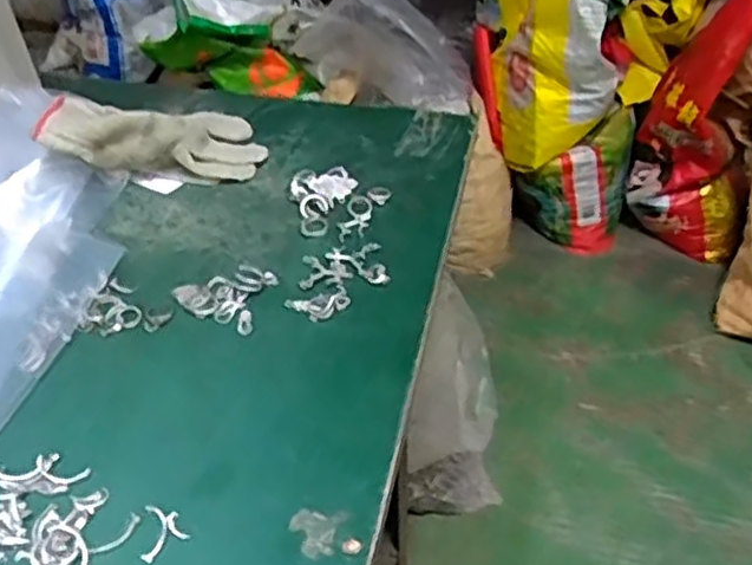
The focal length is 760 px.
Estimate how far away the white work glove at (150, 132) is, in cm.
68.2
